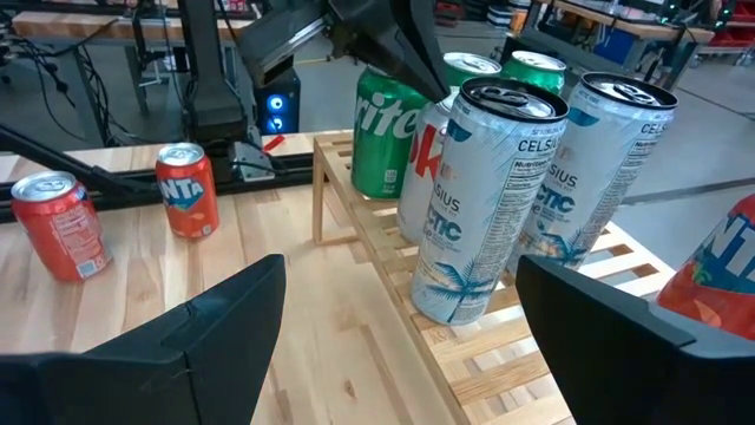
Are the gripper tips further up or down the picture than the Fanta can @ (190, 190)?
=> down
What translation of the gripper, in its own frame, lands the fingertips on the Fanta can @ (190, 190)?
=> left: 0.243 m, down: 0.092 m, forward: 0.361 m
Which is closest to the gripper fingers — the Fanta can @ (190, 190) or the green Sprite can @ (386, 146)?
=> green Sprite can
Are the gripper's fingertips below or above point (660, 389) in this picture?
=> above
